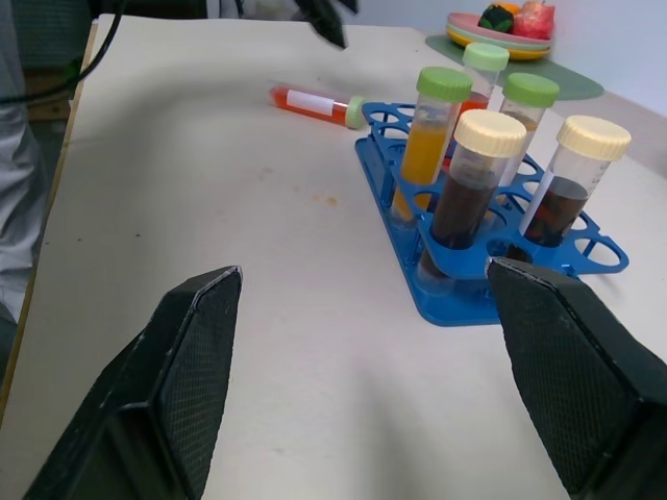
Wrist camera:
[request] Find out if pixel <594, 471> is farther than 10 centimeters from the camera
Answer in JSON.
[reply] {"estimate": false}
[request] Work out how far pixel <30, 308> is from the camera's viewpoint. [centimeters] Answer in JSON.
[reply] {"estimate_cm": 23.5}
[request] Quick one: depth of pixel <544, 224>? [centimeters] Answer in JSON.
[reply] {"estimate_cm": 25.4}
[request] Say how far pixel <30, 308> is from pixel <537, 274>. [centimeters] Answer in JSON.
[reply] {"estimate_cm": 26.4}
